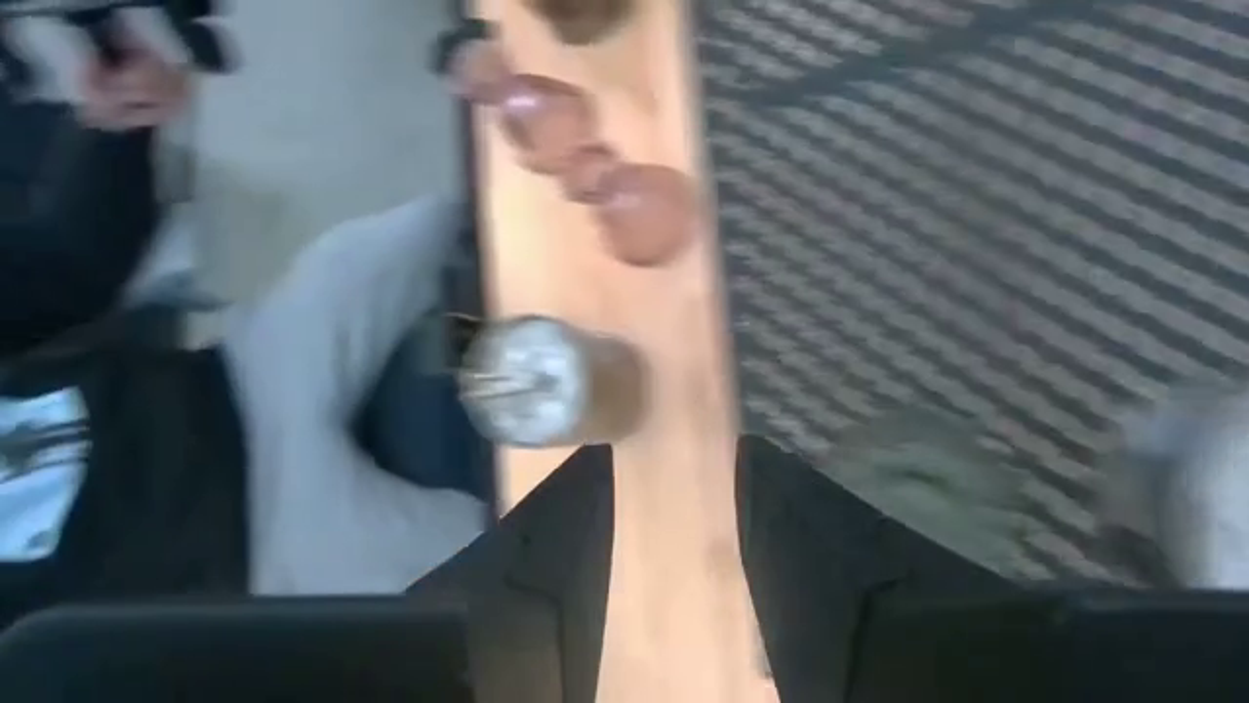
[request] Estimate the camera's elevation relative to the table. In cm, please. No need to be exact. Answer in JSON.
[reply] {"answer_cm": 39}
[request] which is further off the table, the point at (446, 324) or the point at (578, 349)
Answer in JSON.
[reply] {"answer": "point at (578, 349)"}
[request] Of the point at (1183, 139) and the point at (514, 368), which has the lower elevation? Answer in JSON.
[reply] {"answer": "point at (1183, 139)"}
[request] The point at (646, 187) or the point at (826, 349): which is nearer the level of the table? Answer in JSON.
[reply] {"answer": "point at (826, 349)"}
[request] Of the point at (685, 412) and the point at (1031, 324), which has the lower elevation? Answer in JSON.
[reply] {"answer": "point at (685, 412)"}
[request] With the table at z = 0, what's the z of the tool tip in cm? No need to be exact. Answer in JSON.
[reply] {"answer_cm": 28}
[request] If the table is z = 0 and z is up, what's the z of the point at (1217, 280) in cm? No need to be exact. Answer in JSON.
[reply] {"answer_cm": 2}
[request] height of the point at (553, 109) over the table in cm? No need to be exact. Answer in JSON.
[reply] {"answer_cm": 3}
